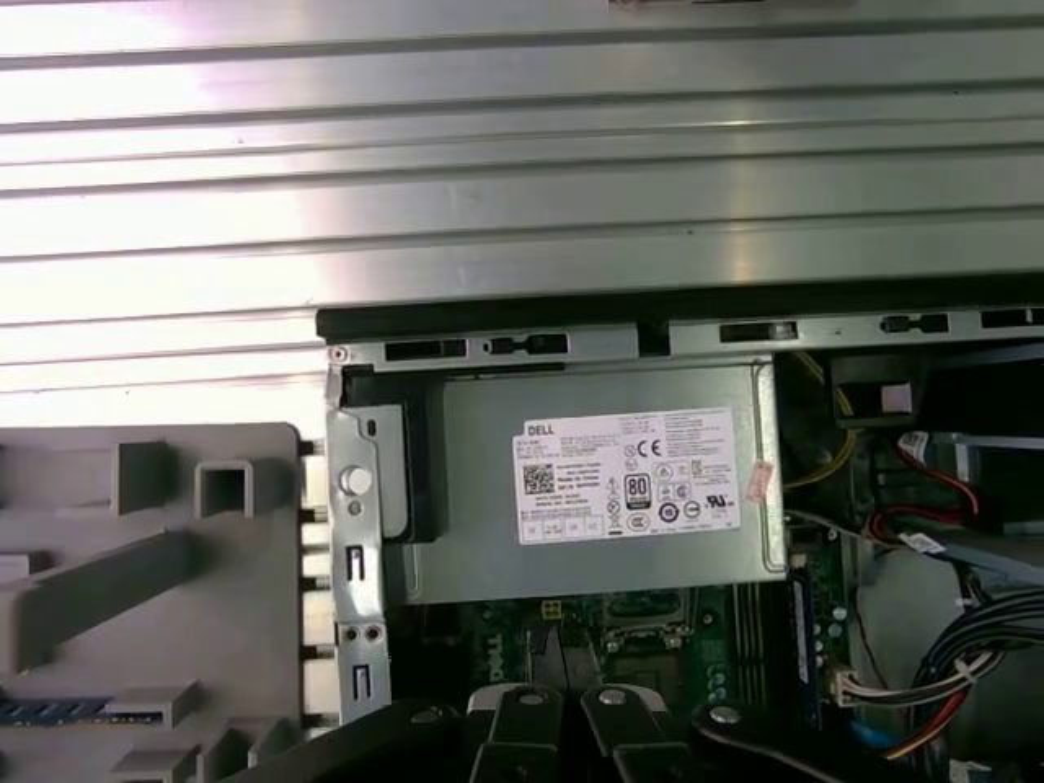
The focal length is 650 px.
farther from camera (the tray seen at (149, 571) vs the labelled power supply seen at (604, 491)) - the tray
